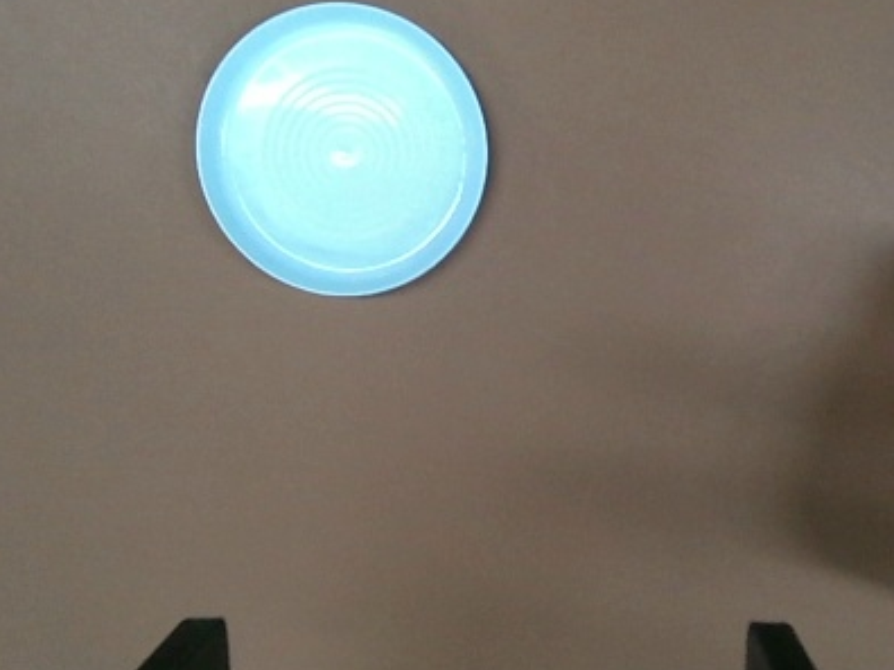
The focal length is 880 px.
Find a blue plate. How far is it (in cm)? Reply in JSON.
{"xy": [342, 122], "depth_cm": 56.6}
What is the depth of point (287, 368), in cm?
59.7
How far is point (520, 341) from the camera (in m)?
0.605
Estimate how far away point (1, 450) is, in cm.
59.3
